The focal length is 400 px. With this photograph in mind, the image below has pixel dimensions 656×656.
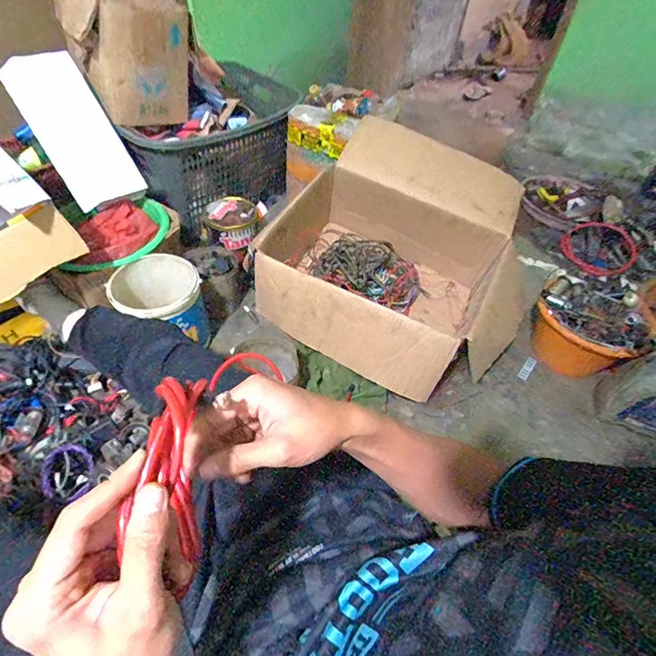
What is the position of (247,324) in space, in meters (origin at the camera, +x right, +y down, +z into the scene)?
(-0.210, -0.010, 1.055)

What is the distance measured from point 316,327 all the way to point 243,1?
3.531 feet

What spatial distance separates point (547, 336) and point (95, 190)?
43.31 inches

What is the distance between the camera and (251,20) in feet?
4.099

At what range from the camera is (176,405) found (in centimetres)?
24.3

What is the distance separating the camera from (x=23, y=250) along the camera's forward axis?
71.1 centimetres

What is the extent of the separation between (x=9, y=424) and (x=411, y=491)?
75.4cm

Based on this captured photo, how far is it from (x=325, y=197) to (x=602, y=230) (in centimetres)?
85.8

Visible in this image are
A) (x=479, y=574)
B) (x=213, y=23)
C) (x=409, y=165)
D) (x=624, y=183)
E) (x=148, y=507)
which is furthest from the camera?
(x=624, y=183)

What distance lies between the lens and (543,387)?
933 millimetres

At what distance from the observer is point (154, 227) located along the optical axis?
0.965 metres

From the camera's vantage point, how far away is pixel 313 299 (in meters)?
0.848

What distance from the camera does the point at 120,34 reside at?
87.0 cm

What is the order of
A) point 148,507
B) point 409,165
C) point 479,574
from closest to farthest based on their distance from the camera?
1. point 148,507
2. point 479,574
3. point 409,165

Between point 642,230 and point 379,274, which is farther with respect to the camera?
point 642,230

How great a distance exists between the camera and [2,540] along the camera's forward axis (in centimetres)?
61.6

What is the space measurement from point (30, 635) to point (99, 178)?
0.996 meters

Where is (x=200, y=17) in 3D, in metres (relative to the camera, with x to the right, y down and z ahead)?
(-0.419, -1.019, 1.323)

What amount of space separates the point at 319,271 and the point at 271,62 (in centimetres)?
78.2

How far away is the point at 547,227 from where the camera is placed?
1.392m

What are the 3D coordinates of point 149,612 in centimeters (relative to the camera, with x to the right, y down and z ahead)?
(-8.6, 13.8, 19.5)

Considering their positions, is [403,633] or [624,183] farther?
[624,183]

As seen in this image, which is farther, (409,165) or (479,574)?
(409,165)
